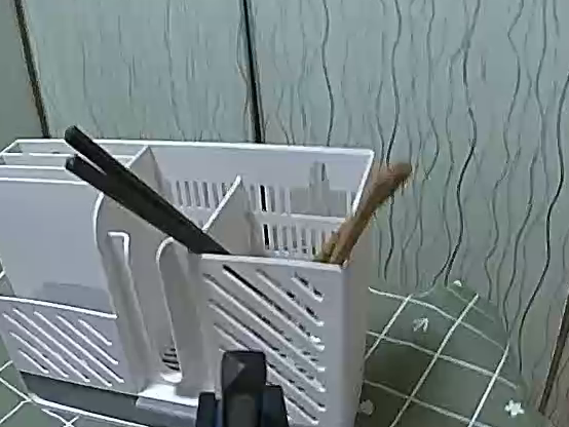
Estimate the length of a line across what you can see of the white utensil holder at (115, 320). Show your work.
Real size ~ 18.5 cm
Edges: (161, 426), (175, 143)
Apparent size = sqrt((175 - 161)**2 + (426 - 143)**2) = 283 px
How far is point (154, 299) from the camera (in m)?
0.359
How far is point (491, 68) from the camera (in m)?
0.638
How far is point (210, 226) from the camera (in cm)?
34.9
